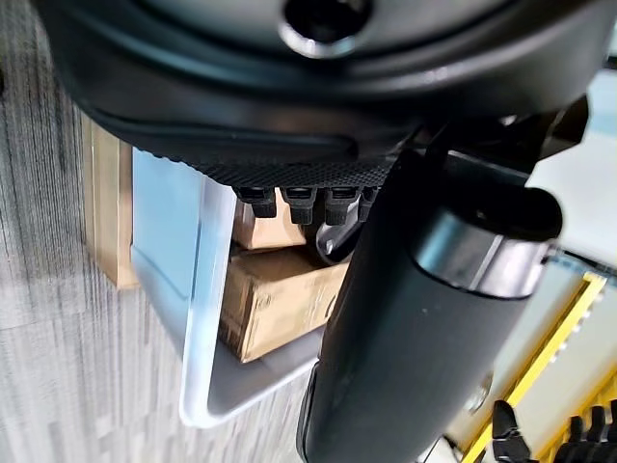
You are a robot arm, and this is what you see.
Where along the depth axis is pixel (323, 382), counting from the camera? 3.2in
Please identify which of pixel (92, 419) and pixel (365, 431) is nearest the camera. pixel (365, 431)
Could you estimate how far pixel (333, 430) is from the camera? 3.2in
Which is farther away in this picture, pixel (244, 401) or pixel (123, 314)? pixel (123, 314)
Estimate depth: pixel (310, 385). 3.7in
